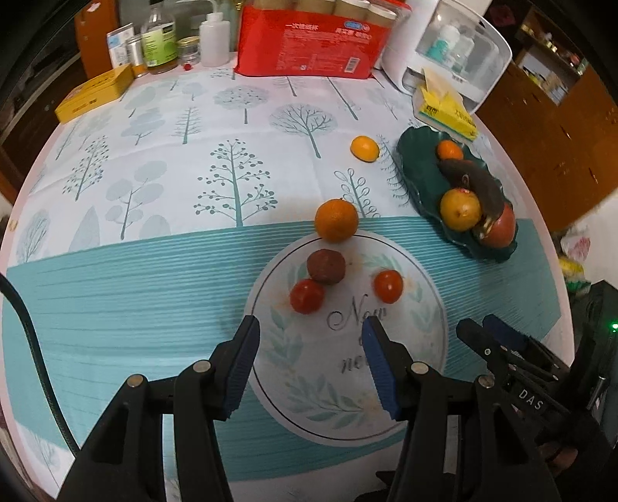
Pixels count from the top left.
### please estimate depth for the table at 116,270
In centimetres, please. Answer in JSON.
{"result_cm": 17.4}

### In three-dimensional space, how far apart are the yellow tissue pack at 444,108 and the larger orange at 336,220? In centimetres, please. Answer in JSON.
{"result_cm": 36.7}

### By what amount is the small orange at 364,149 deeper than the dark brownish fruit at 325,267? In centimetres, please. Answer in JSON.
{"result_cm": 7.5}

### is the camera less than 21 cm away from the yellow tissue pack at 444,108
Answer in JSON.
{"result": false}

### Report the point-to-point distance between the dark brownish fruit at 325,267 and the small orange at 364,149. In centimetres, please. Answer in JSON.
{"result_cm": 16.8}

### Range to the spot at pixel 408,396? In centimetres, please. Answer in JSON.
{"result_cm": 6.3}

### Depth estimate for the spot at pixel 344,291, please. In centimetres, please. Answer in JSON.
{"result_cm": 21.0}

